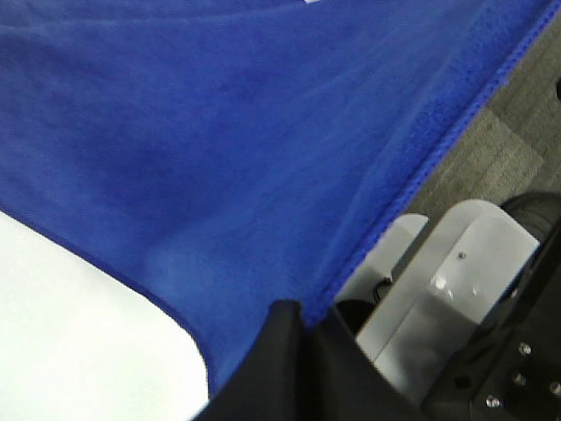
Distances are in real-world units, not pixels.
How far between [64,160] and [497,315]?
0.456 meters

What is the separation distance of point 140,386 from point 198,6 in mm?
291

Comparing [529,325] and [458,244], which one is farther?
[458,244]

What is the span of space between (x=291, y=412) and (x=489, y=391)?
0.378 metres

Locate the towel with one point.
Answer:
(230, 153)

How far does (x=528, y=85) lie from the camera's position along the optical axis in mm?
1496

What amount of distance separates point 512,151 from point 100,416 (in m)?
1.382

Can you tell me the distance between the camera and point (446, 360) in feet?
2.004

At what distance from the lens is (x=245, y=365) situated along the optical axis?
0.289 ft

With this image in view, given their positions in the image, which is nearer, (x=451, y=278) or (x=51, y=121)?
(x=51, y=121)

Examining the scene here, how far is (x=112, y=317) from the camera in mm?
382

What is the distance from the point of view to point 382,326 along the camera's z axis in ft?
2.010

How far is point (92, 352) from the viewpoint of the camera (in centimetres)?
37.7

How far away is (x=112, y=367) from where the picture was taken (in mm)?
378

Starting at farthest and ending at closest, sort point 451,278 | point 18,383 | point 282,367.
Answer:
point 451,278
point 18,383
point 282,367

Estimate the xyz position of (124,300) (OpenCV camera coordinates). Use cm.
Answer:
(-11.5, 6.7, 38.5)

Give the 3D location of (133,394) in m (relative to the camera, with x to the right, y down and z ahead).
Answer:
(-0.106, 0.133, 0.380)

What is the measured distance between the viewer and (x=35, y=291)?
373mm
